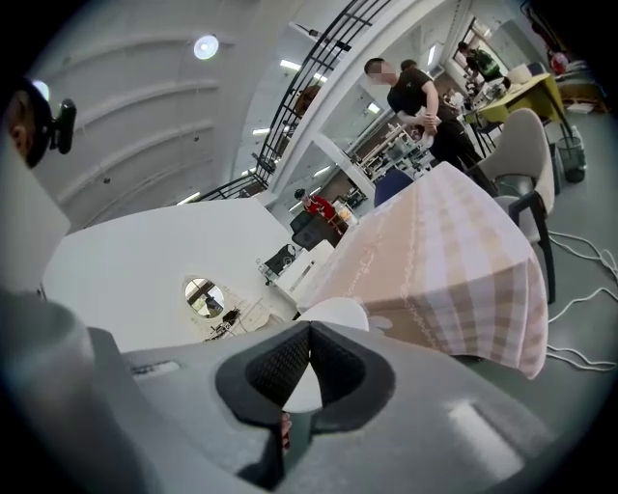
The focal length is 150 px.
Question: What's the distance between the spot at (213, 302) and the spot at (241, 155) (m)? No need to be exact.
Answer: 4.8 m

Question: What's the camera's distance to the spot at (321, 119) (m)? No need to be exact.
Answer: 2.4 m

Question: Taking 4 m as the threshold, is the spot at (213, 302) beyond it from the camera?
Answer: No

